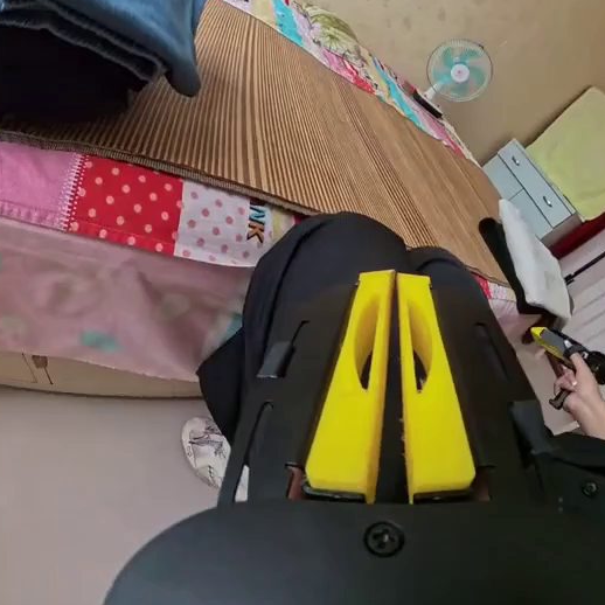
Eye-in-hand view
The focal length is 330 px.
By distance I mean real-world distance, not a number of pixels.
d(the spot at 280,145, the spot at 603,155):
3025 mm.
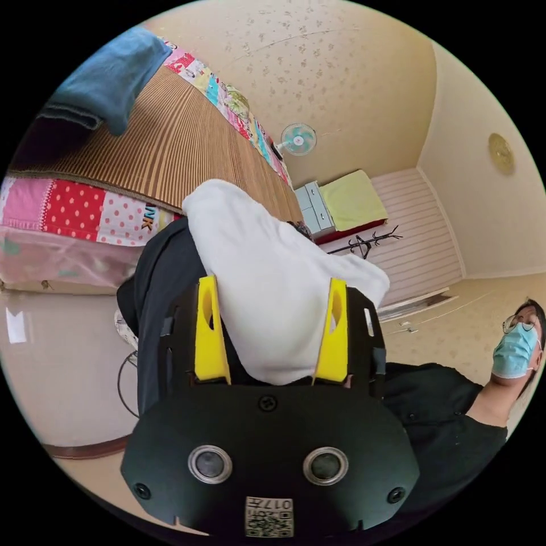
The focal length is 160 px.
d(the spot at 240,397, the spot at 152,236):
393 mm.
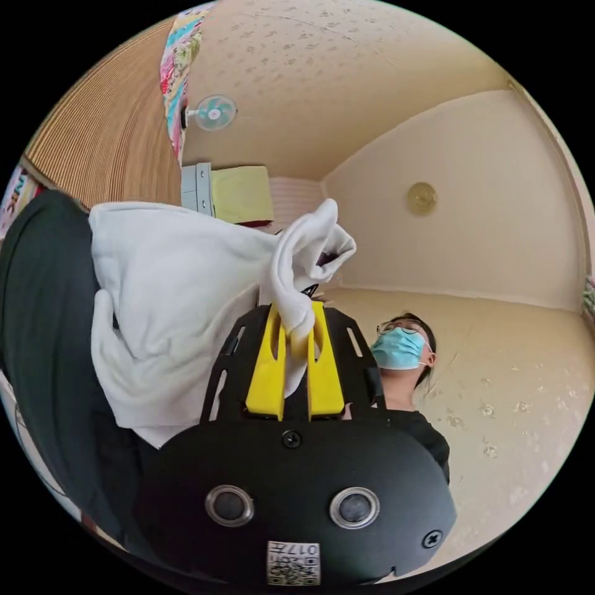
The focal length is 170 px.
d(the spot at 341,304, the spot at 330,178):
2883 mm.
